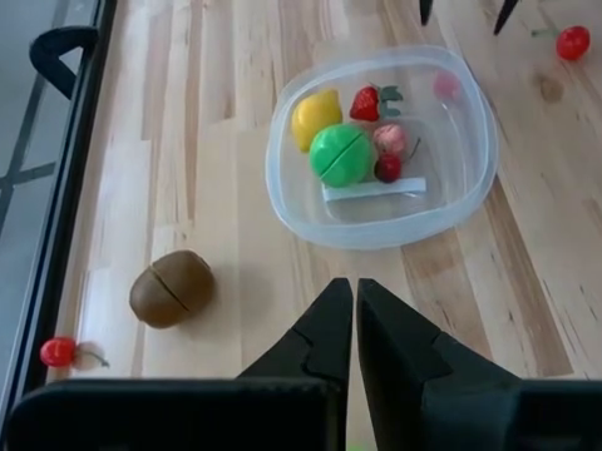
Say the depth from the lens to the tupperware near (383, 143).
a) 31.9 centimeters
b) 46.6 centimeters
a
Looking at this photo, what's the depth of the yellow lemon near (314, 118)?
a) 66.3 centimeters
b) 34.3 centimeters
b
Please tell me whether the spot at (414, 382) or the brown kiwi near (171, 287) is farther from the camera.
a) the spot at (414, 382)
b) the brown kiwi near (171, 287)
b
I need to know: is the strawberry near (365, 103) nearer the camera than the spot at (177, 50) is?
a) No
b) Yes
b
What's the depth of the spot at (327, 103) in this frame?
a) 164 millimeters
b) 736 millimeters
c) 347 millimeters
c
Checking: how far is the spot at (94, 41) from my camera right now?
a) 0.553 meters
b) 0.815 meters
a
